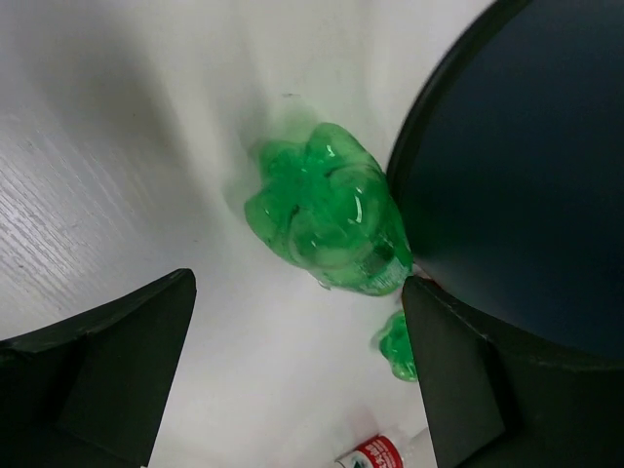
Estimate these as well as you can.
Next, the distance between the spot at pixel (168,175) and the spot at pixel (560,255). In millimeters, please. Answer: 175 millimeters
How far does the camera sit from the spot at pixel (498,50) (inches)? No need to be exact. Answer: 8 inches
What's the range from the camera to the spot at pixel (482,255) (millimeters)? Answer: 199 millimeters
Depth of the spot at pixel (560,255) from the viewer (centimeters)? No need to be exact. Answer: 16 centimeters
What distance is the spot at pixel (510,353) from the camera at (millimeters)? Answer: 71 millimeters
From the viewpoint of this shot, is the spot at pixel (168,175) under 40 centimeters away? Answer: yes
